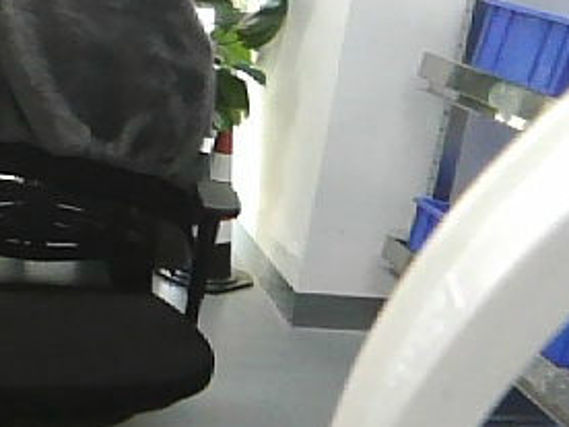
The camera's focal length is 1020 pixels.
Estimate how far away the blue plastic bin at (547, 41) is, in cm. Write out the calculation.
Actual span ≈ 15.9 cm
Endpoints: (535, 89), (555, 15)
Apparent span = √((555 − 535)² + (89 − 15)²) = 77 px
Depth = focal length × actual span / apparent span = 1020 × 15.9 / 77 = 210.6 cm
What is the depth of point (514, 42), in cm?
229.4
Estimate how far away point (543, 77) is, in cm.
221.0
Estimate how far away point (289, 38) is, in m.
3.054
